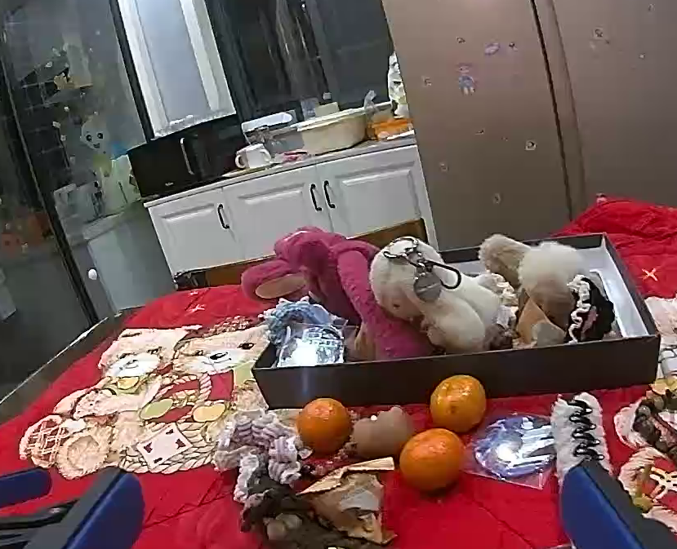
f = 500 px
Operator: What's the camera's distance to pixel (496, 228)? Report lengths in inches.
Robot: 53.4 in.
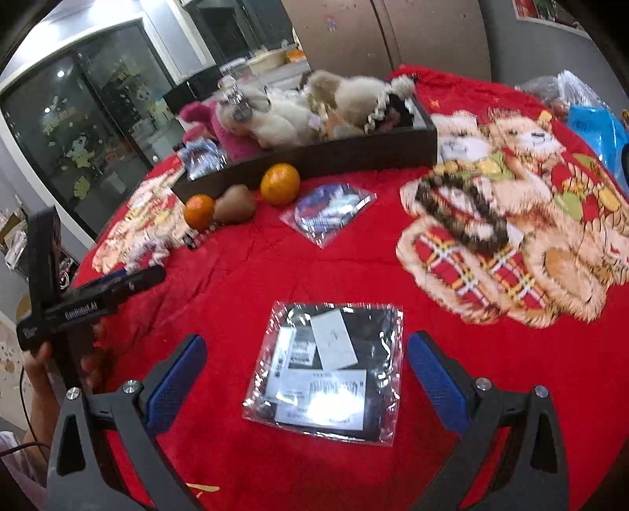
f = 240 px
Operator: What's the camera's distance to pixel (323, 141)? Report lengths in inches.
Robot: 7.6 in.
